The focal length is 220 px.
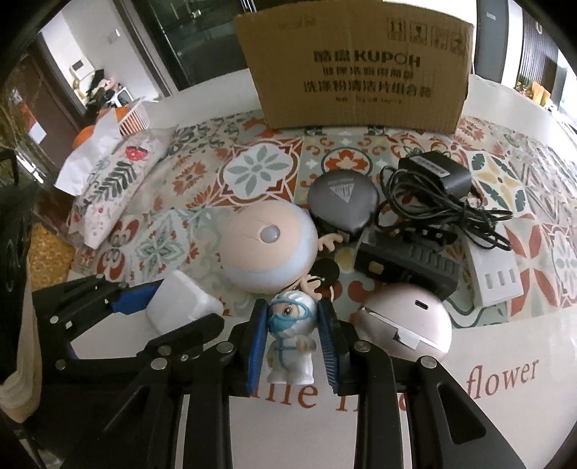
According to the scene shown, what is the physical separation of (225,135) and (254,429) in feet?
1.081

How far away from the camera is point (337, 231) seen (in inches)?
5.90

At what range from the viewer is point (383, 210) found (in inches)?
6.59

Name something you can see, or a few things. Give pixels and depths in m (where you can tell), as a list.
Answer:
- table [498,404]
- pinkish dome gadget [408,321]: 0.102 m
- cardboard box [361,72]: 0.154 m
- white power strip [494,278]
- black ribbed block [408,267]: 0.118 m
- small masked figurine [291,339]: 0.105 m

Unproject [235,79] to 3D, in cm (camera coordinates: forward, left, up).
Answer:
(40.7, 13.5, 40.5)

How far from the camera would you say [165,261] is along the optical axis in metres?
0.192

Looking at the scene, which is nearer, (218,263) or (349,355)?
(349,355)

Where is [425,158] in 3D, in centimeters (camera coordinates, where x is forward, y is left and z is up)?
(14.6, -10.9, 7.3)

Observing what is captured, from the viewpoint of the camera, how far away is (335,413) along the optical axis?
0.362ft

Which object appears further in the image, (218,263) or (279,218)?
(218,263)

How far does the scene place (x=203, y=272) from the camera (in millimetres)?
177

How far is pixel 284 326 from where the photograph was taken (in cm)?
10.5

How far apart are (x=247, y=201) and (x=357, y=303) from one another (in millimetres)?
132

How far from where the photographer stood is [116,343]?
0.535ft

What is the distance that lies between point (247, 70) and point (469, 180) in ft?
1.865

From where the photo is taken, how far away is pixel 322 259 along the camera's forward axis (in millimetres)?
149

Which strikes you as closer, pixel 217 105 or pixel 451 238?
pixel 451 238

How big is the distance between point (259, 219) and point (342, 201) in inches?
2.26
